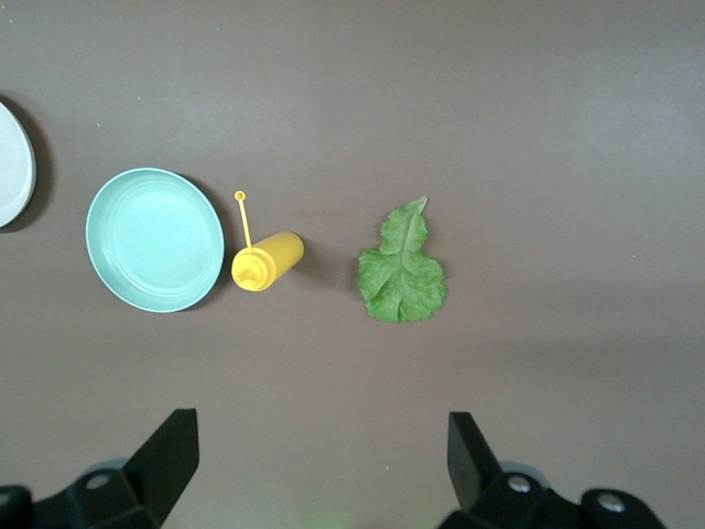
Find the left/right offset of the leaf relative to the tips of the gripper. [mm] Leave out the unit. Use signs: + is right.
77
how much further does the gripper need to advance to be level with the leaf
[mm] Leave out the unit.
402
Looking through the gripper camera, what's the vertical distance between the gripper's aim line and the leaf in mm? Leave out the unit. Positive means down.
-8
